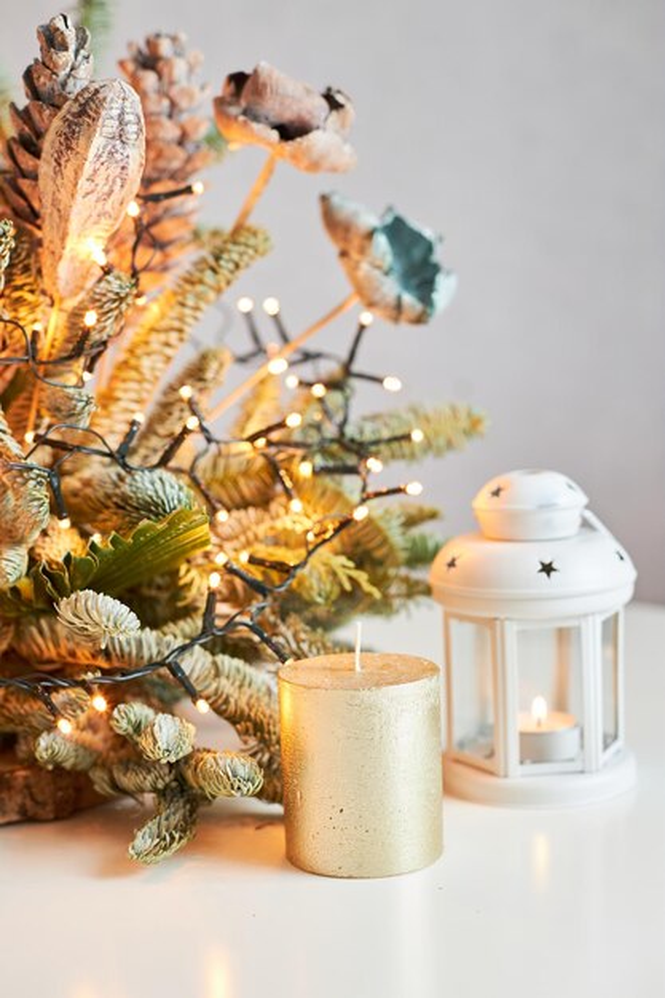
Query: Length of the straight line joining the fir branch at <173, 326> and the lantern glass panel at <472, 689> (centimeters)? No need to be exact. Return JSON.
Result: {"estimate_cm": 31}
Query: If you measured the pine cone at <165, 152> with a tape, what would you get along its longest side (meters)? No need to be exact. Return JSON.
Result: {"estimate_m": 0.16}
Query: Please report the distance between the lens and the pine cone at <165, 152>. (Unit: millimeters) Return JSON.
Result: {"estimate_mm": 1229}
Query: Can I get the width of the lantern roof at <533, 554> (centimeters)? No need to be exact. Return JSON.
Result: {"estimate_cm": 11}
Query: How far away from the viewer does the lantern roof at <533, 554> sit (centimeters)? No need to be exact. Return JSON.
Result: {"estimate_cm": 118}
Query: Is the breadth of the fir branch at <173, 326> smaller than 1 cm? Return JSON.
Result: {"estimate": false}
